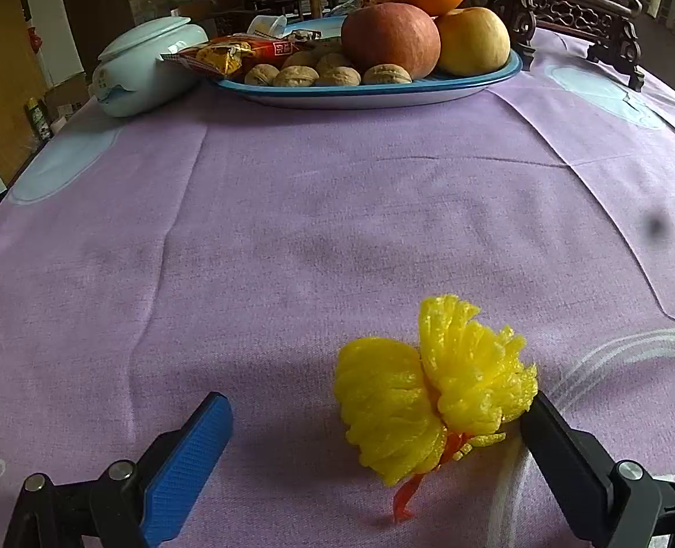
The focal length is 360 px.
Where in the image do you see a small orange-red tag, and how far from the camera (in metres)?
(453, 446), 0.079 metres

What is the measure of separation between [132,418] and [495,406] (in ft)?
0.417

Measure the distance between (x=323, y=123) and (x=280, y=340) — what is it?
163mm

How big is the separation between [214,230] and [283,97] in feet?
0.422

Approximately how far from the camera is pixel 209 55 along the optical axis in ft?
0.803

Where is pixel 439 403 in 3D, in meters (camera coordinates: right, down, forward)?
(0.022, 0.029, 0.073)

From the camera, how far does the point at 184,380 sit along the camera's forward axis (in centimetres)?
12.3

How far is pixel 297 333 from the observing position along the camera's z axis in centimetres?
13.2

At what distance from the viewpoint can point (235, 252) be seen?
16.1cm

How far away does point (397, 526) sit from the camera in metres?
0.085

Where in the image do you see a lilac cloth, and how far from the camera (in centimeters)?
[317, 226], 16.6 centimeters

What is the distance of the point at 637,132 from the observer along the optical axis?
22.4cm

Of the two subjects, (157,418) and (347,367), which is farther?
(157,418)

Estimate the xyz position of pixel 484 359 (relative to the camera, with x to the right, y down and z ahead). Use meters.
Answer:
(0.032, 0.019, 0.072)

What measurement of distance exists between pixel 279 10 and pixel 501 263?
3.985 meters

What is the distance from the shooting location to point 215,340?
133mm

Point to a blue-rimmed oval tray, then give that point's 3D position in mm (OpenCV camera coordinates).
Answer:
(369, 91), at (18, -122, 215)

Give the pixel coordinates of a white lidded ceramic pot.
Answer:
[141,67]

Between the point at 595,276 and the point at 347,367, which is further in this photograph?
the point at 595,276

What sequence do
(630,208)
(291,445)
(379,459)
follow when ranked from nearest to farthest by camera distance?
1. (379,459)
2. (291,445)
3. (630,208)

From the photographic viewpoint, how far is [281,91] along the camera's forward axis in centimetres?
22.6
